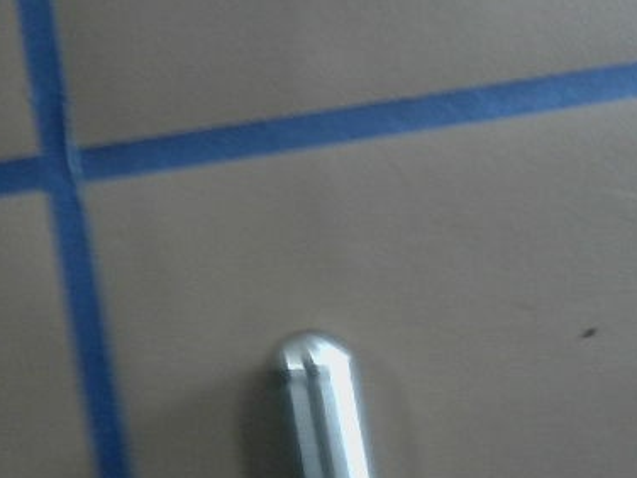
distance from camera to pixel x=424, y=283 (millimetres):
215
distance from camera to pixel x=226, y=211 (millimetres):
220
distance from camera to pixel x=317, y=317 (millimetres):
216
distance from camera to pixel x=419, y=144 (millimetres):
218
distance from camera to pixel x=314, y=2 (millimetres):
221
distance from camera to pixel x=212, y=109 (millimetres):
221
